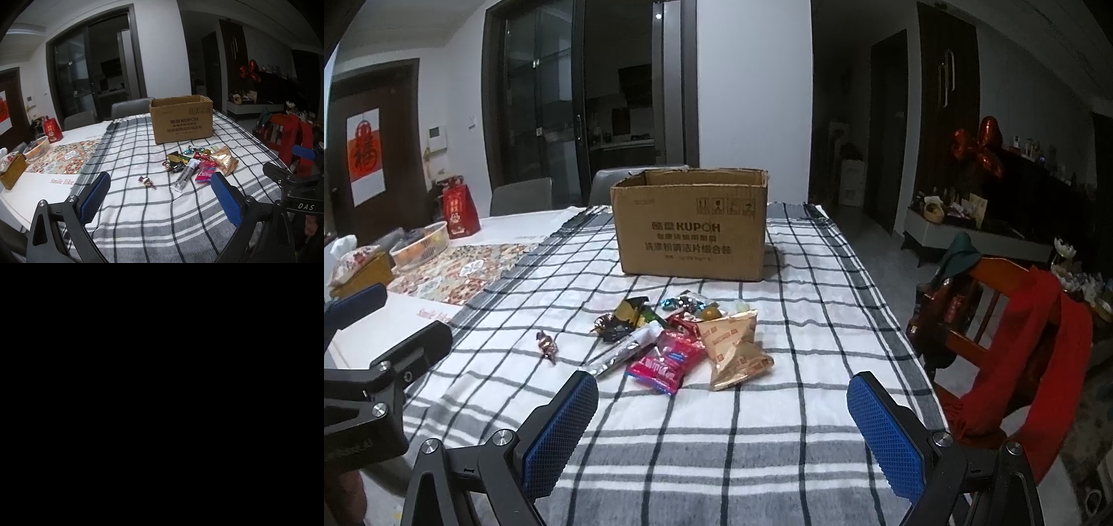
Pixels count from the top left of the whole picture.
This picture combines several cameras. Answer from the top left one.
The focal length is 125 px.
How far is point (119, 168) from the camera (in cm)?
38.7
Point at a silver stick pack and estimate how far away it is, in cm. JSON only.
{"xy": [185, 175], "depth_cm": 30.2}
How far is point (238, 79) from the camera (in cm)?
211.3
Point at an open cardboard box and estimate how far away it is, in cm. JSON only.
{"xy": [181, 119], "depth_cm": 44.0}
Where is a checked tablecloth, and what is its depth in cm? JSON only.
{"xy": [142, 202], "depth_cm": 26.4}
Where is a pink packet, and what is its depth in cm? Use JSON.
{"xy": [205, 172], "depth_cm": 29.4}
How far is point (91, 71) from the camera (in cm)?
138.8
